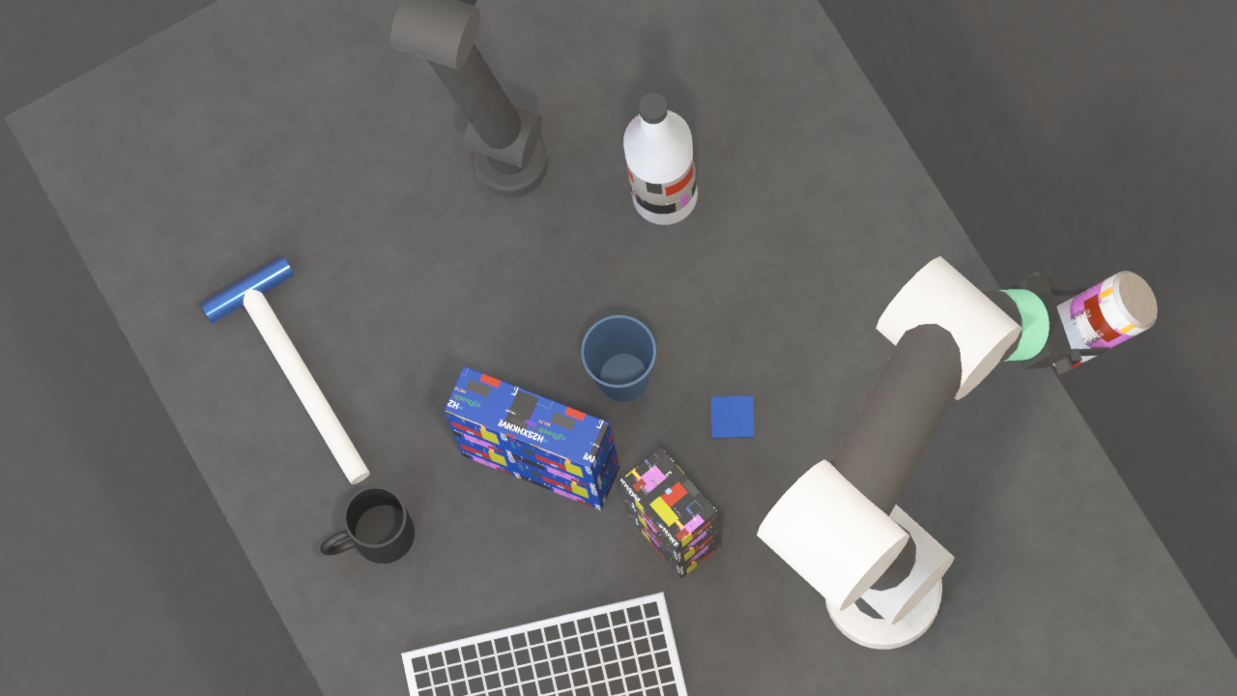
Relative to the camera, the spot at 672,478 sits at a depth of 3.79 meters.
The distance from the camera to the can at pixel 1108,312 comes out to 3.64 meters.
The camera is separated from the spot at 270,268 by 4.03 meters.
The depth of the box at pixel 532,438 is 3.78 meters.
